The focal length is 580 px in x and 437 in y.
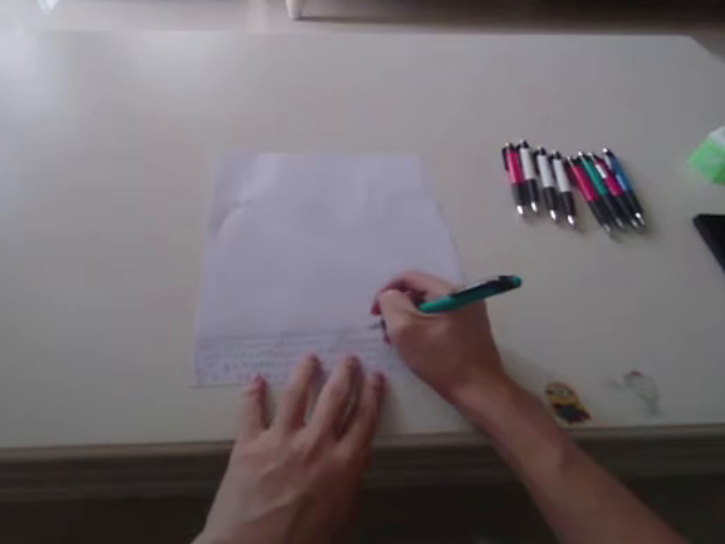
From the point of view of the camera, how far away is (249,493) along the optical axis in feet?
1.098

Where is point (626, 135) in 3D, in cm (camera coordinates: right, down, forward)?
(47.2, -32.6, 103.3)

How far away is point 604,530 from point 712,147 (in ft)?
1.555

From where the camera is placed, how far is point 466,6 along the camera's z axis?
182.3cm

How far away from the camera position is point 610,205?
1.826ft

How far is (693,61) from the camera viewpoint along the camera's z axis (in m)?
0.873

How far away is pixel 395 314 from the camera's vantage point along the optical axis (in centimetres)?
39.6

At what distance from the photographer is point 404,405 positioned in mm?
415

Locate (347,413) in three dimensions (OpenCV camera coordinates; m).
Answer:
(-0.011, 0.109, 0.382)

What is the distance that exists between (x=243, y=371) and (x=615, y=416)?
248mm

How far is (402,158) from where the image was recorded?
58.3cm

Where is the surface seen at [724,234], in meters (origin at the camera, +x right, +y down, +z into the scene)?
(0.319, -0.049, 0.544)

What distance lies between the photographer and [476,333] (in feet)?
1.285

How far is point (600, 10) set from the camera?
6.197ft
